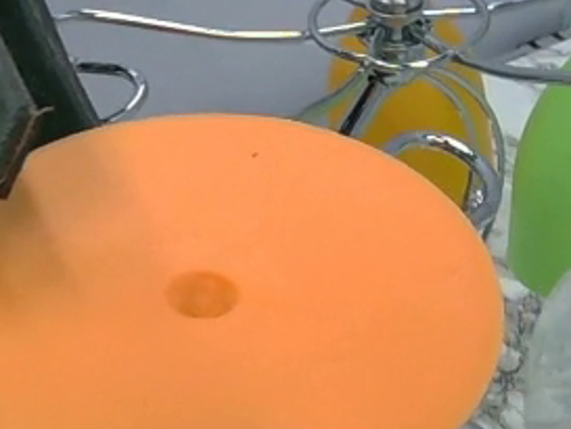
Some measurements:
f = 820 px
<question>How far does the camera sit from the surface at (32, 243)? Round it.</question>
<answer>I'd estimate 11 cm.</answer>
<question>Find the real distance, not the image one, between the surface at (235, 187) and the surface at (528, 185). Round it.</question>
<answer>Just about 26 cm.</answer>
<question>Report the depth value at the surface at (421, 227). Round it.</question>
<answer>It's 11 cm away.</answer>
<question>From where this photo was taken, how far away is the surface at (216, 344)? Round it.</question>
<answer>The surface at (216, 344) sits about 9 cm away.</answer>
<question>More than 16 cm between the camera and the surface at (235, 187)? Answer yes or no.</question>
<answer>No</answer>
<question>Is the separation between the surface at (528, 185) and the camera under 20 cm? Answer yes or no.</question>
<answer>No</answer>
